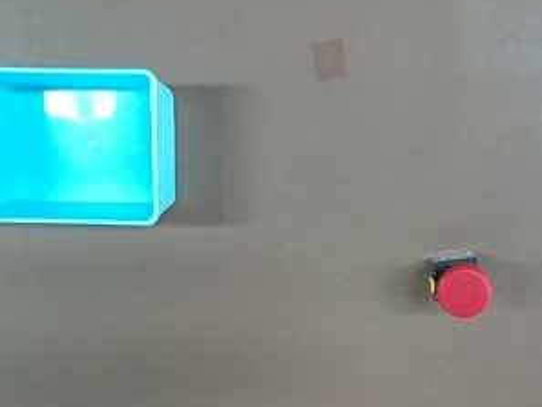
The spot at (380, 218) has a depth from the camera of 22.1 in.
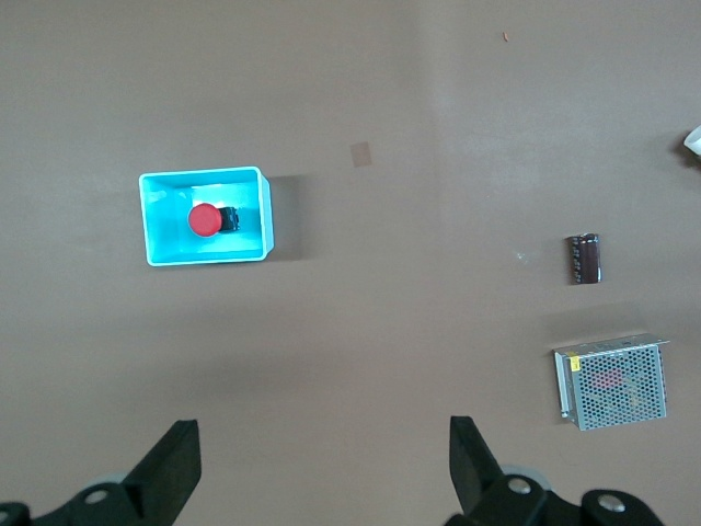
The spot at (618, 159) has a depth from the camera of 21.0 in.
